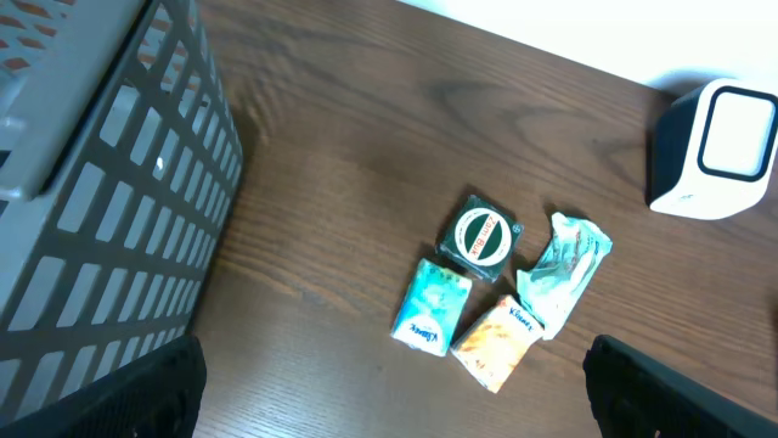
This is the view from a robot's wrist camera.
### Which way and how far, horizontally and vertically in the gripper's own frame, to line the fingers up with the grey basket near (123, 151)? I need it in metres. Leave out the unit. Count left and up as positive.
(0.111, 0.026)

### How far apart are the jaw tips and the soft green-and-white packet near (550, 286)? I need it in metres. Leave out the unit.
0.306

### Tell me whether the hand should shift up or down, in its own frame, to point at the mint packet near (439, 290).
down

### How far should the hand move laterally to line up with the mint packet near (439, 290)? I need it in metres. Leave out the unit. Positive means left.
-0.043

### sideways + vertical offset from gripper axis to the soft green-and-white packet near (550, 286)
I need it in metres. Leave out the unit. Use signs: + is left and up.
(-0.145, -0.143)

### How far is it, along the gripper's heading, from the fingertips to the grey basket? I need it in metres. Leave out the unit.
0.087

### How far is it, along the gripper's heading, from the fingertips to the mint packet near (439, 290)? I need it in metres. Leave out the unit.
0.222

